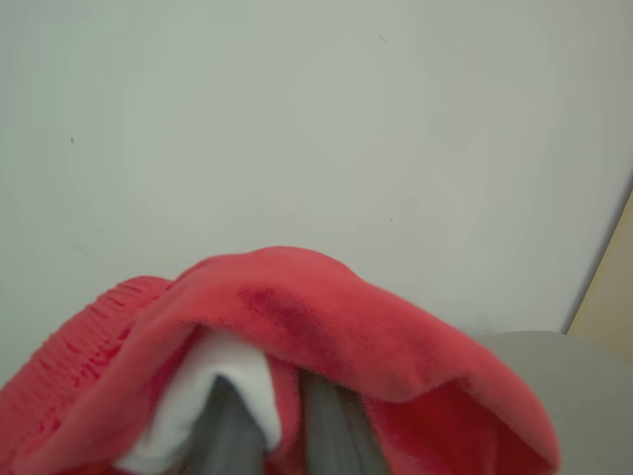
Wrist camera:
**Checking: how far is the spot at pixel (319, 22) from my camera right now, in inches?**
Approximately 19.8in

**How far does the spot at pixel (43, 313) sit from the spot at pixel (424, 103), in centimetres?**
Approximately 72.1cm

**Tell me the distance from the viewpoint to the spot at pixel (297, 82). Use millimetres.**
Approximately 513mm

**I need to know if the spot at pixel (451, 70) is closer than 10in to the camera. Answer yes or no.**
No

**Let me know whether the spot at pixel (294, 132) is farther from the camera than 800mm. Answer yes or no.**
No

